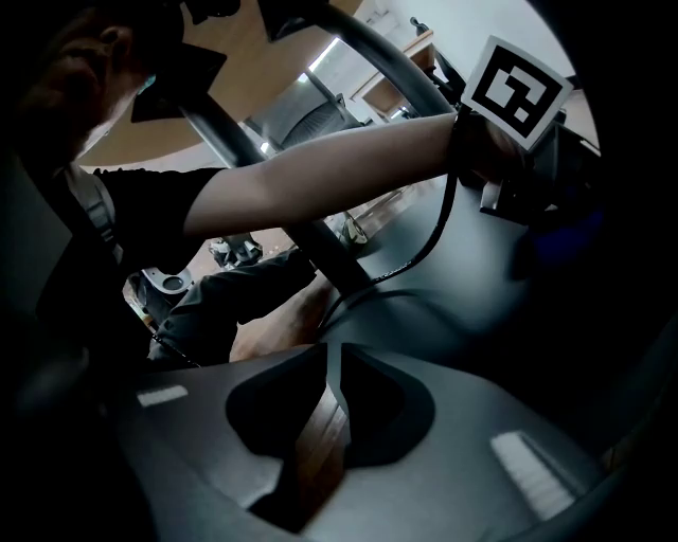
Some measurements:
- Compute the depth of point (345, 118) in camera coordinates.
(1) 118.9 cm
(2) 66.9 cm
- 2
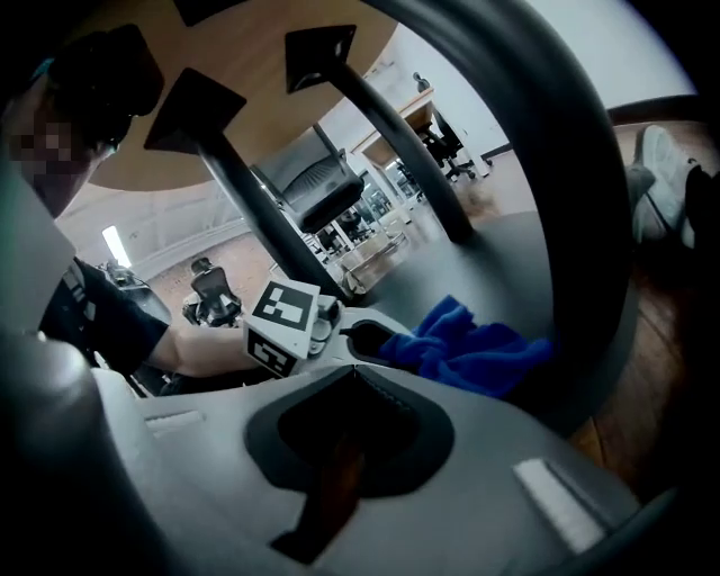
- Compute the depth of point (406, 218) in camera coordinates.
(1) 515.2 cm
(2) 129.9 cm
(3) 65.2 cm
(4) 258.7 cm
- 2
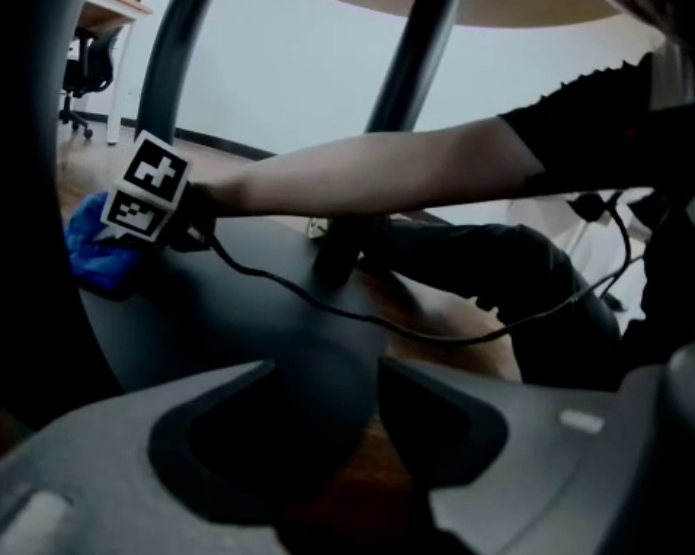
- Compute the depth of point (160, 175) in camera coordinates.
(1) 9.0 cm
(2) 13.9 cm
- 2
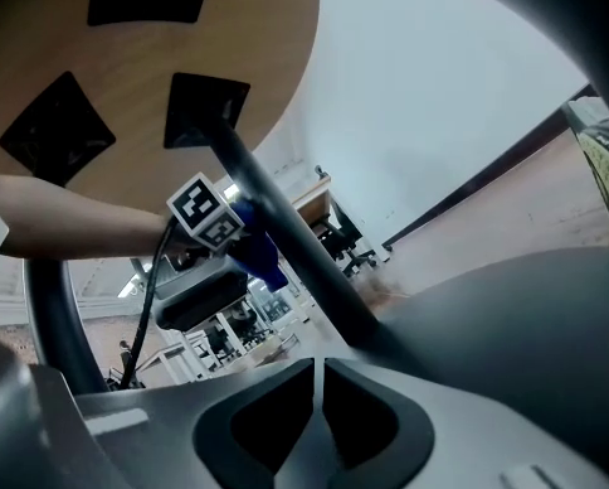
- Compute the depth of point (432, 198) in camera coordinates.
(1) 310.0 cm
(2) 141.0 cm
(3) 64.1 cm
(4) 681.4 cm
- 2
